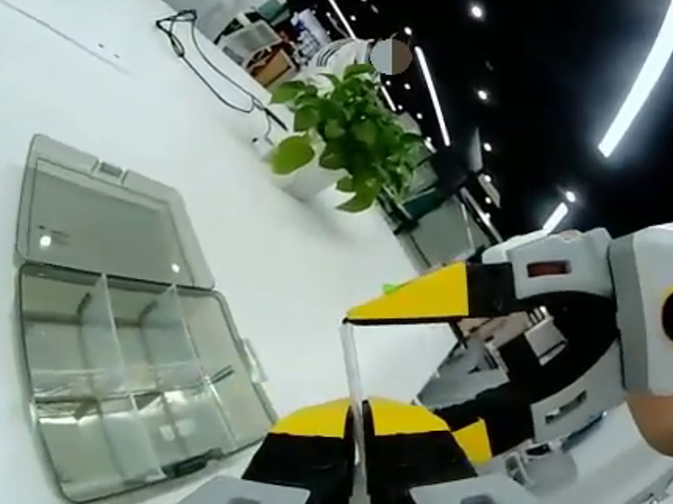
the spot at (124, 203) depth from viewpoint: 9.0 in
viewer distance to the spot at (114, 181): 8.8 in
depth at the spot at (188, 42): 26.3 in
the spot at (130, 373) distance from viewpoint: 6.9 in
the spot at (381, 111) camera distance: 25.1 in
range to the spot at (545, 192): 160.0 in
